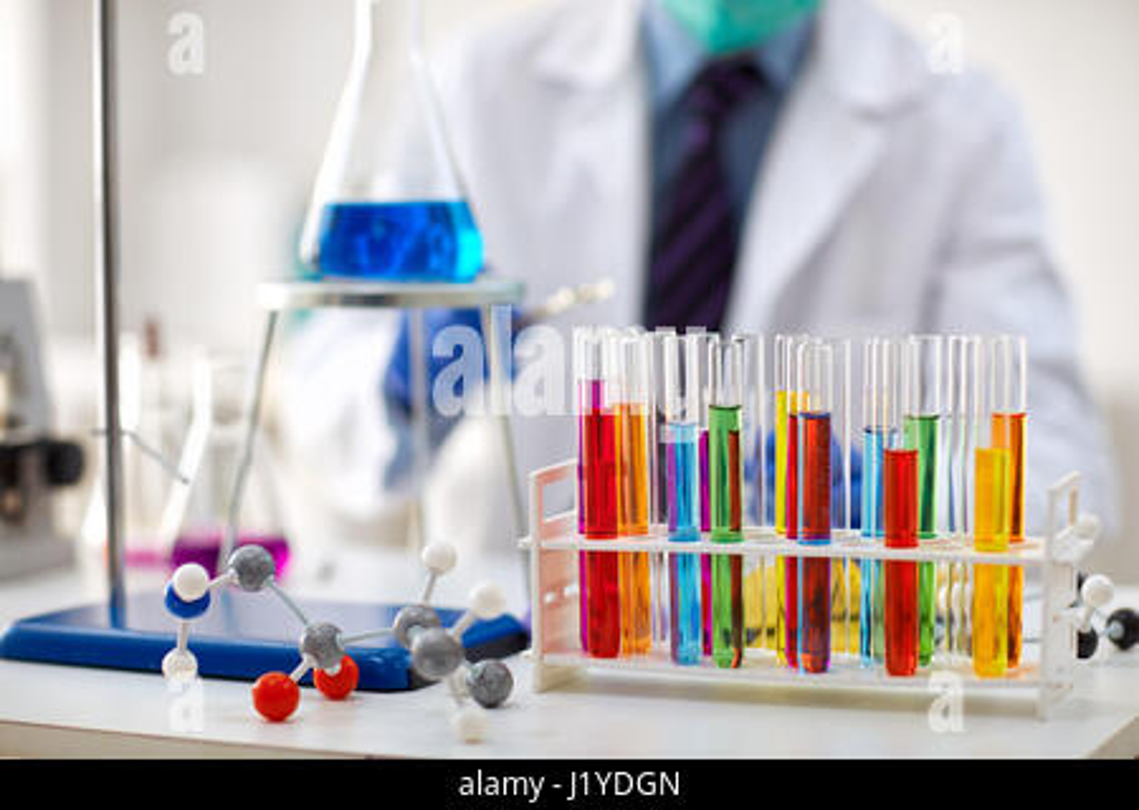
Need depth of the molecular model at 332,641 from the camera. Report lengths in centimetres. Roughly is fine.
116 cm.

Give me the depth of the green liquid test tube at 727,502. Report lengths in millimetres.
1154 mm.

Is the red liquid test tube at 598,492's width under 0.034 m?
Yes.

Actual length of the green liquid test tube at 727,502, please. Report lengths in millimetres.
147 mm.

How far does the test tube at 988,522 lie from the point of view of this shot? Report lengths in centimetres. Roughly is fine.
113 cm.

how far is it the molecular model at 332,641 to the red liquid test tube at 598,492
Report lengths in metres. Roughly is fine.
0.14 m.

